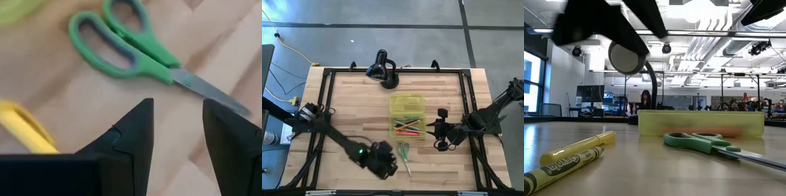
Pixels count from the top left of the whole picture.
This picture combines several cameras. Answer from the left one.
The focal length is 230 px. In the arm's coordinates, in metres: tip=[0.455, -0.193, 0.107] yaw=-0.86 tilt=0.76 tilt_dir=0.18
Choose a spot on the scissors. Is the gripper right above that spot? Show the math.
Scissors: pixel (131, 48)
Where the gripper would land: (123, 123)
Offset right in the image: about 0.002 m
Offset up in the image: about 0.065 m
Image right, in the arm's axes = (cos(yaw), sin(yaw)) = (cos(-0.86), sin(-0.86)) = (0.652, -0.758)
Image up, in the arm's axes = (-sin(yaw), cos(yaw)) = (0.758, 0.652)
Move = offset right * image right + offset up * image up = 0.002 * (0.652, -0.758) + 0.065 * (0.758, 0.652) = (0.051, 0.041) m
Target = tip + move = (0.455, -0.193) + (0.051, 0.041) = (0.506, -0.152) m
Length of the move = sqrt(0.051^2 + 0.041^2) = 0.065 m
Lined up (within 0.02 m)? 0.065 >= 0.02, so no
